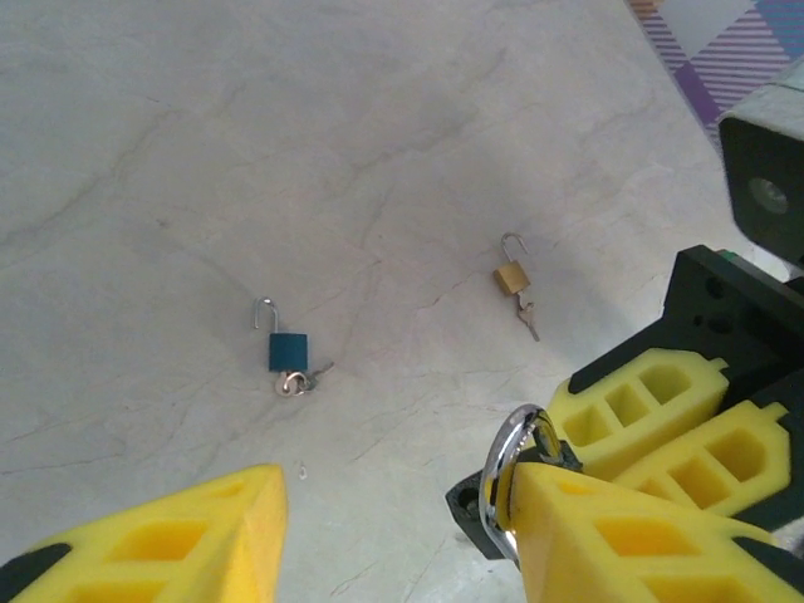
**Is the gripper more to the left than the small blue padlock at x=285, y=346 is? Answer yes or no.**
No.

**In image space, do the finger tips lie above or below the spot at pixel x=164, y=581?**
Above.

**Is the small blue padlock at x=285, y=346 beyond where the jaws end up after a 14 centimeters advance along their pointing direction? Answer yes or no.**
Yes.

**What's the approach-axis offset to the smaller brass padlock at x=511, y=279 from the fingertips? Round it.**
30 centimeters.

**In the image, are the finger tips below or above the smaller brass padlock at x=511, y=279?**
Below.

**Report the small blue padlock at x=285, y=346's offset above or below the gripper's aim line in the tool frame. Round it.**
9 centimeters down.

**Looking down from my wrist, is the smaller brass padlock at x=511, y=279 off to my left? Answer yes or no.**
No.

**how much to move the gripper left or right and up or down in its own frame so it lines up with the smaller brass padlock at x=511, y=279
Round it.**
10 centimeters to the right, 9 centimeters down.

